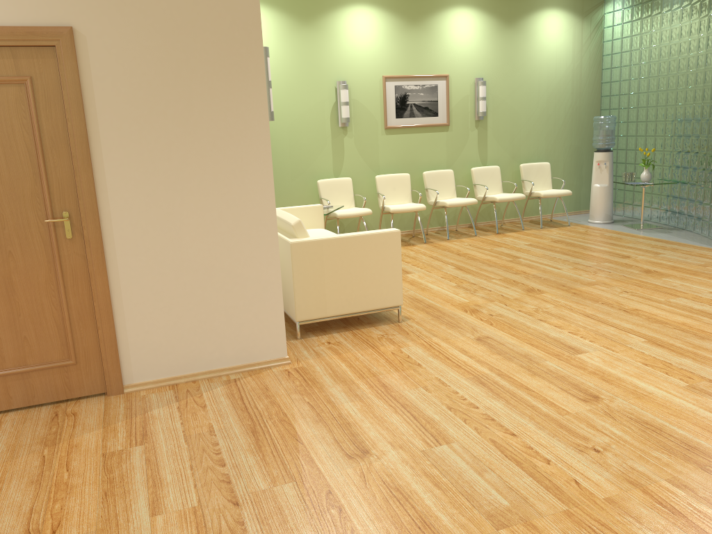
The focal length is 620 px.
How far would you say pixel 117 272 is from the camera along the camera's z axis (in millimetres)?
3642

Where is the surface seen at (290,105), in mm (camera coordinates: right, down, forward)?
(-832, -2070, 7894)

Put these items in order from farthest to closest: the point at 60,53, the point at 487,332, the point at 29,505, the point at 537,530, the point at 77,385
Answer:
the point at 487,332 > the point at 77,385 > the point at 60,53 > the point at 29,505 > the point at 537,530

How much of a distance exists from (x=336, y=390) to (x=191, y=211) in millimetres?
1381

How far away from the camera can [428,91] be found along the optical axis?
8519 millimetres

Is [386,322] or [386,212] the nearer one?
[386,322]

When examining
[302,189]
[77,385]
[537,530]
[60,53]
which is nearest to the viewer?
[537,530]

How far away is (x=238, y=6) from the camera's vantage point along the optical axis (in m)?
3.60

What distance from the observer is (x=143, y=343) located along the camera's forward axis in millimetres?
3771

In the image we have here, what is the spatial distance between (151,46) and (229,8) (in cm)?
50

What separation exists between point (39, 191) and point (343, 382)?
6.73 feet

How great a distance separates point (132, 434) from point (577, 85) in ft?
27.7

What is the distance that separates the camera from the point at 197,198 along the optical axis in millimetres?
3719

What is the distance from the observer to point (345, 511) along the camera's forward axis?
2503mm

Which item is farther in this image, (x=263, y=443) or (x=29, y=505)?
(x=263, y=443)

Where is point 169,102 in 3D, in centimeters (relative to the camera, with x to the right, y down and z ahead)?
(-108, -95, 356)

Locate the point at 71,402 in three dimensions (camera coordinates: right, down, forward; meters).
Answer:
(-1.69, 0.81, 3.68)

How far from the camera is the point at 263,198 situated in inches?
152

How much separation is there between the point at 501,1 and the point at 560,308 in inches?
215

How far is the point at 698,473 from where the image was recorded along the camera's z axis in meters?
2.64

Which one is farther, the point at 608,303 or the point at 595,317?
the point at 608,303

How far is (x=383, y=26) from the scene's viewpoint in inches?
320

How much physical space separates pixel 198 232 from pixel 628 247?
539cm
